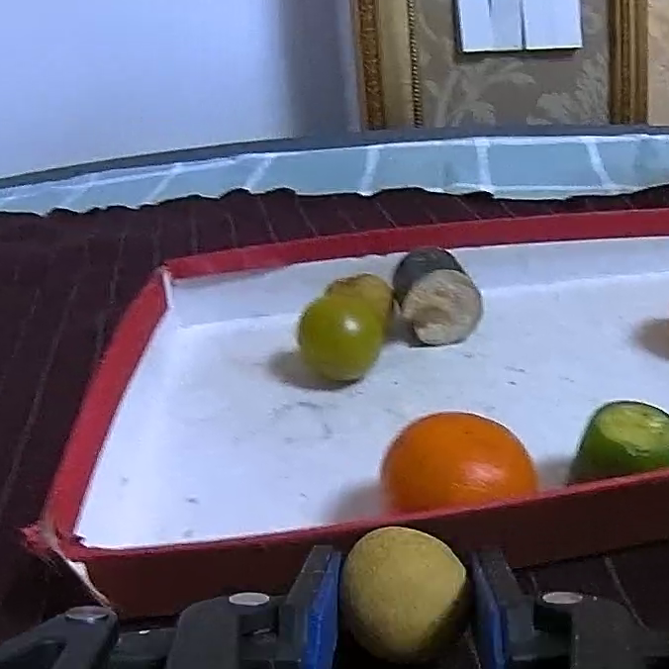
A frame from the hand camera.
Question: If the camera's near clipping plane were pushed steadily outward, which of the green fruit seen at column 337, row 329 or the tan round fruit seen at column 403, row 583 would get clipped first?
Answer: the tan round fruit

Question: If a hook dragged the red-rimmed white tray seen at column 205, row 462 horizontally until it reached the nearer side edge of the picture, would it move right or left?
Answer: left

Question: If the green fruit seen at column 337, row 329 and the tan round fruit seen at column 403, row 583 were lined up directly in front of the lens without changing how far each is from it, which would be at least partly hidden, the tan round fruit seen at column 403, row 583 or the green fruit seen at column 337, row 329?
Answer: the green fruit

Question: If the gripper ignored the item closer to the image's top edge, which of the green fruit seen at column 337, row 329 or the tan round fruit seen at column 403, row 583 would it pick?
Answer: the tan round fruit

